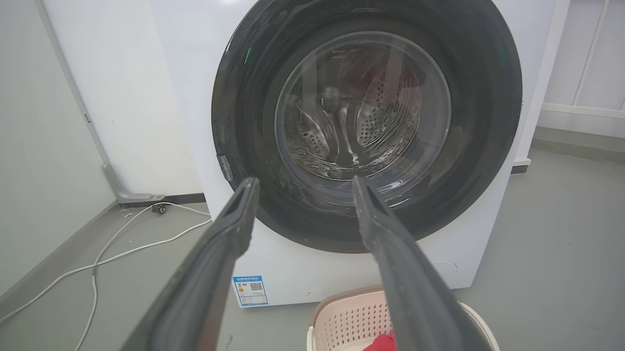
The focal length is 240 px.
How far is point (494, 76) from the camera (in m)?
0.349
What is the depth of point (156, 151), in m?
1.050
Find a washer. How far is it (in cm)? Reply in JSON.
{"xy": [367, 88], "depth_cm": 42.6}
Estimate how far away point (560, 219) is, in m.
0.848
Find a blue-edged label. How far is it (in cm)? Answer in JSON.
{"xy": [248, 284], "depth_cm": 58.2}
